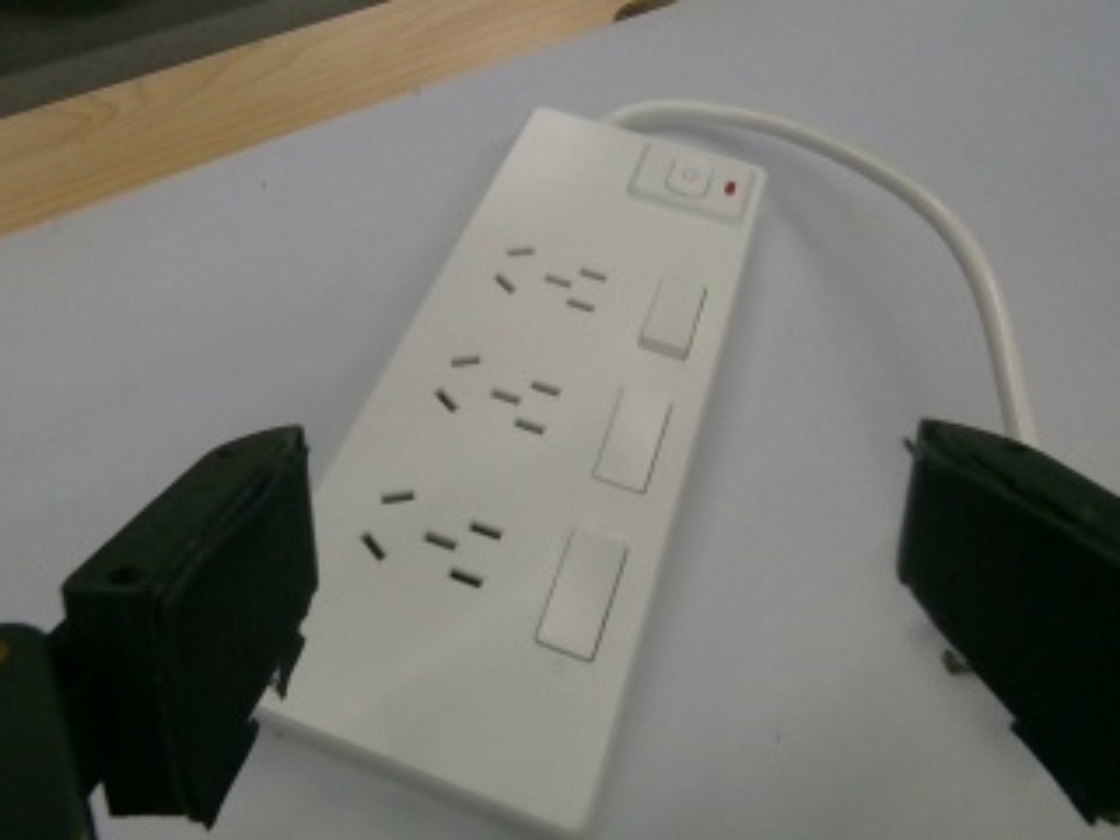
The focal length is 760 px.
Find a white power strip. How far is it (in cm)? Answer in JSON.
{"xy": [495, 498], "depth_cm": 18.7}
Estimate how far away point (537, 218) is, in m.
0.237
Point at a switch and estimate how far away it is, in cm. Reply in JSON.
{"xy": [579, 603], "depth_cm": 17.4}
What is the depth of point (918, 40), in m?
0.344
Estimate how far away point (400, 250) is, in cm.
26.3
